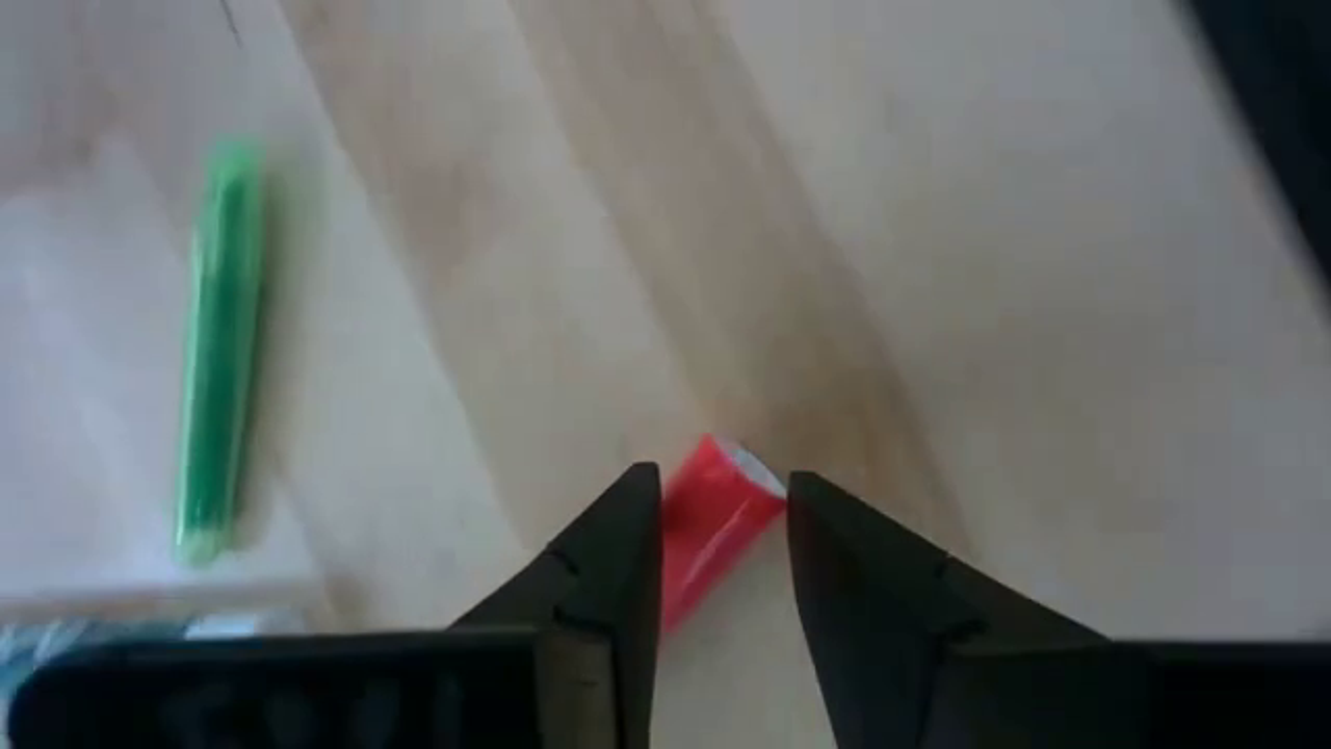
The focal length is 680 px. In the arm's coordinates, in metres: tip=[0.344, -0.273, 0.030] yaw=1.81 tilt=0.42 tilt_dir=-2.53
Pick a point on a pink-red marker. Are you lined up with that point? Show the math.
Pink-red marker: at (703, 529)
Spot straight below the gripper: (738, 490)
Gap right in the image ≈ -0.006 m
Gap up in the image ≈ -0.007 m
Image right, in the arm's axes = (cos(yaw), sin(yaw)) = (cos(1.81), sin(1.81)) = (-0.237, 0.972)
Image up, in the arm's axes = (-sin(yaw), cos(yaw)) = (-0.972, -0.237)
Move = gap right × image right + gap up × image up = -0.006 × (-0.237, 0.972) + (-0.007) × (-0.972, -0.237) = (0.008, -0.004) m
Goal = tip + move = (0.344, -0.273) + (0.008, -0.004) = (0.352, -0.277) m
Length of the move = √(0.008² + (-0.004)²) = 0.009 m
Lined up (within 0.02 m)? 0.009 < 0.02, so yes
